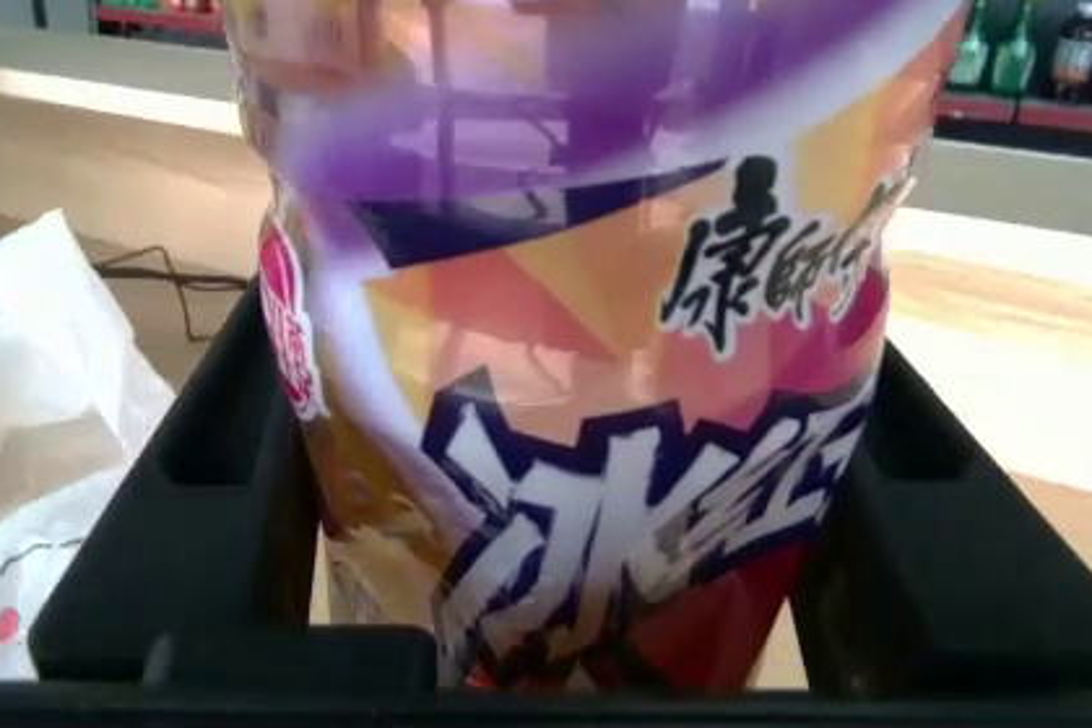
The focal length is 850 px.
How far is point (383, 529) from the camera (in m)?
0.08
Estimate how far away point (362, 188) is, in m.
0.06
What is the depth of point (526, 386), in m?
0.07
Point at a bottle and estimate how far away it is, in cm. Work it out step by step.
Pixel: (1080, 29)
Edges: (1066, 102), (1087, 0)
Size in pixels = sqrt((1087 - 1066)**2 + (102 - 0)**2) = 104 px
Actual size ~ 19.3 cm
Distance from the camera = focal length * actual size / size in pixels = 850 * 19.3 / 104 = 157.7 cm
